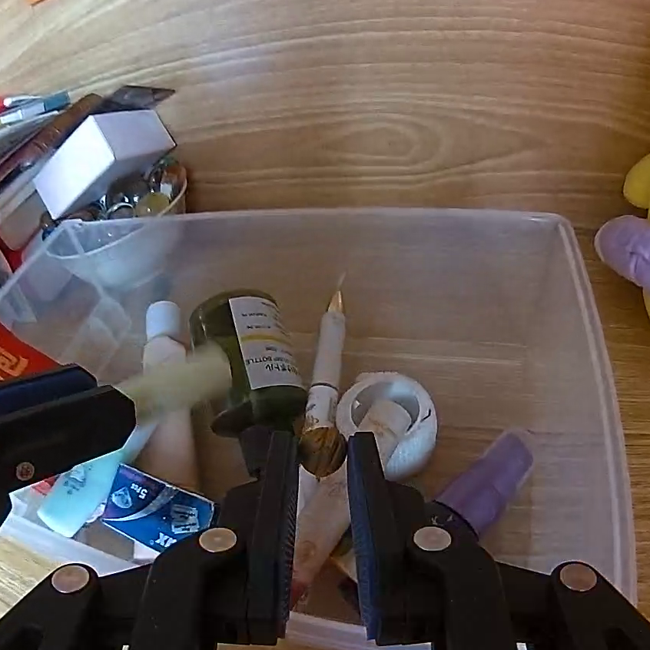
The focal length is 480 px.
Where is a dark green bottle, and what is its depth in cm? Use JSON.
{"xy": [267, 392], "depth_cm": 17.3}
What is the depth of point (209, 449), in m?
0.203
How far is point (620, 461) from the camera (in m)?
0.096
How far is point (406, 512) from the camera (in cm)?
9.1
